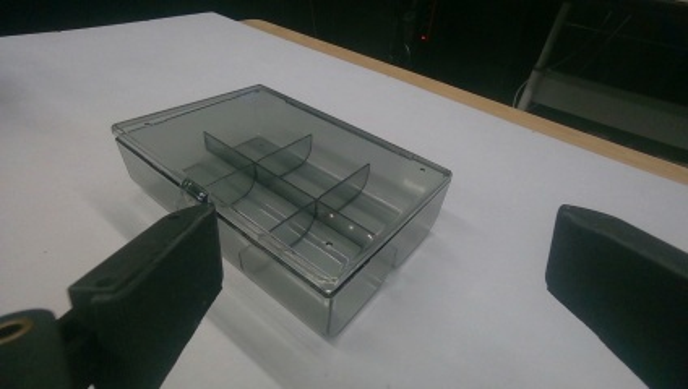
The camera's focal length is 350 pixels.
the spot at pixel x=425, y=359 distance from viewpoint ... 17.6 cm
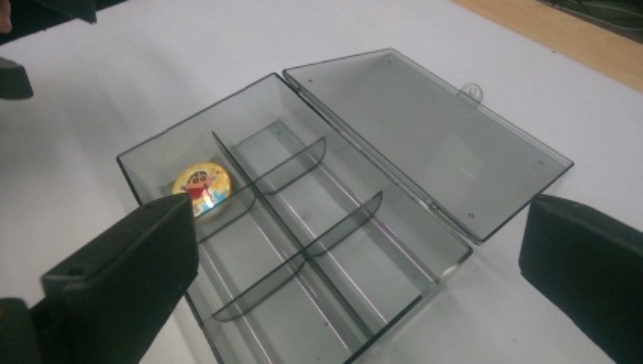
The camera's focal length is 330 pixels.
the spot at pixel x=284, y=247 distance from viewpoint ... 21.3 cm
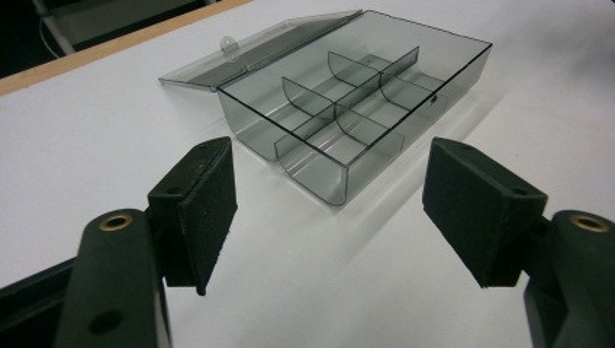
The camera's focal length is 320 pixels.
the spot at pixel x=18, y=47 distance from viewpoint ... 136.2 cm
